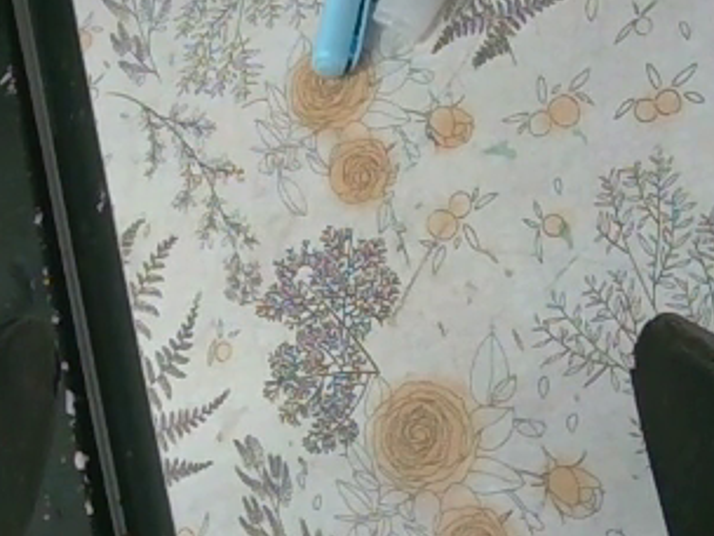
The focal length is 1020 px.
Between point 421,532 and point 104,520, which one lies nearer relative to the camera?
point 421,532

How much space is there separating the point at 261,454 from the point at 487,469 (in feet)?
0.29

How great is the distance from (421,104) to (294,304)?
9.3cm

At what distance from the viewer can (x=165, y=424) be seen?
41.2 centimetres

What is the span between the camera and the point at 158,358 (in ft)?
1.38

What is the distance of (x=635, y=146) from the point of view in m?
0.36

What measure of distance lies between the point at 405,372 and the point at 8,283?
7.84 inches

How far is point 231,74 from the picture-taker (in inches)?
17.23

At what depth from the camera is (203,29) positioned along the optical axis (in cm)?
45.0

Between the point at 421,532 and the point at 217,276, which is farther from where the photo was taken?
the point at 217,276

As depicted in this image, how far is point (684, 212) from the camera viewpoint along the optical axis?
34.6cm

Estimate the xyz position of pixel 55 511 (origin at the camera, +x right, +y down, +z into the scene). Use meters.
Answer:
(-0.125, 0.100, 0.423)

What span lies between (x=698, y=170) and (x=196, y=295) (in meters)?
0.20

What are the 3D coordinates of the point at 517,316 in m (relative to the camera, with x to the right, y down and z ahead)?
(0.057, 0.017, 0.362)

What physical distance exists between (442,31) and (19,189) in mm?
212

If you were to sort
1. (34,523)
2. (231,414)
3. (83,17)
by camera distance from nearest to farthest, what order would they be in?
(231,414), (34,523), (83,17)

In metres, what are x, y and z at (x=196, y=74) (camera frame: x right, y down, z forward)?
(-0.071, -0.086, 0.446)

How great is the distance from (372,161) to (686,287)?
0.13m

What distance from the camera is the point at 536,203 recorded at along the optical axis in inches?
14.48

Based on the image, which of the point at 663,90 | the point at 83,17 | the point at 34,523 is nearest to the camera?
the point at 663,90

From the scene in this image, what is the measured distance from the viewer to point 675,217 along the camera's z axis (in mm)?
347

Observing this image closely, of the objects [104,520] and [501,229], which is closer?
[501,229]

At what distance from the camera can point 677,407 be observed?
131 millimetres
